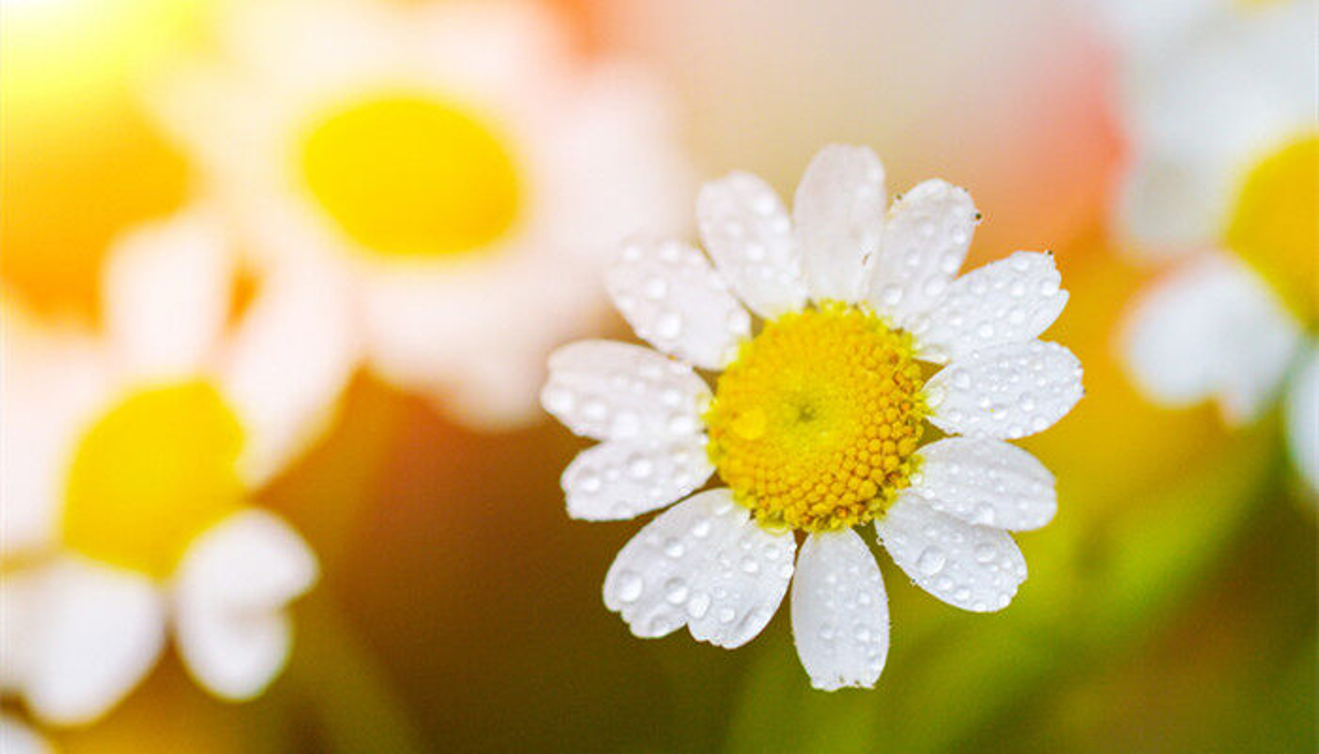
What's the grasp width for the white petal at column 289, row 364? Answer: 0.5 cm
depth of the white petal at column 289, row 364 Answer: 8.6 cm
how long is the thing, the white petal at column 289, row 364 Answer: 1.0 cm
